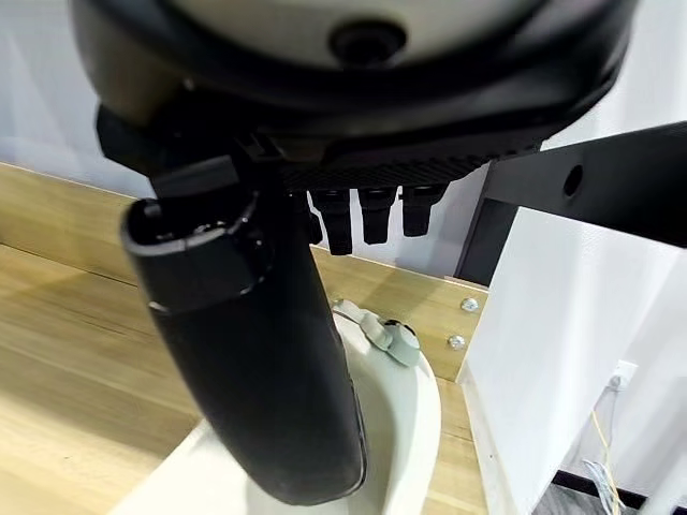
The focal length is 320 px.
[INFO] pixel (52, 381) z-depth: 0.216 m.
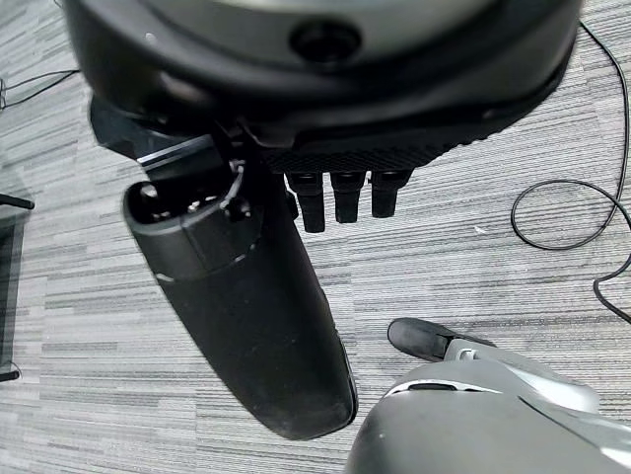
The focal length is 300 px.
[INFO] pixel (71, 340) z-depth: 0.911 m.
